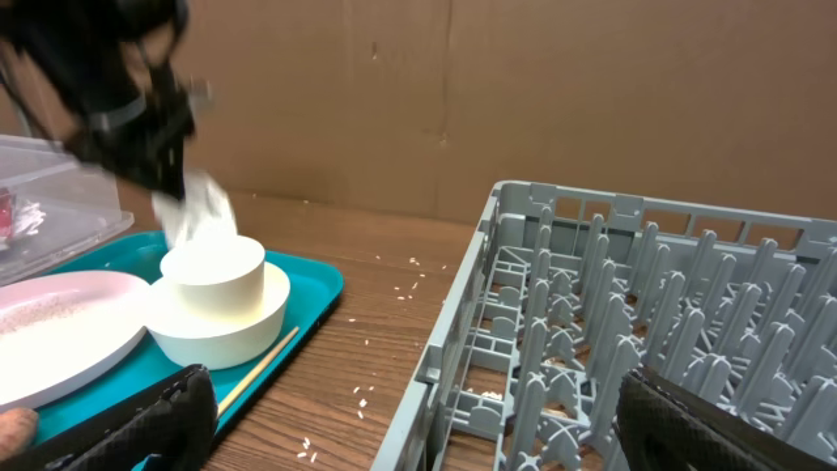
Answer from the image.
If the image centre were the origin and the x-axis pointed right, would the carrot's x value be negative or positive? Answer: Negative
To push the carrot toward the gripper, which side of it should your hand go on, left or right, as seen from the camera? Answer: Left
After a quarter turn to the right, which edge would the white dish at (219, 342) be closer to, the top or bottom? Answer: Top
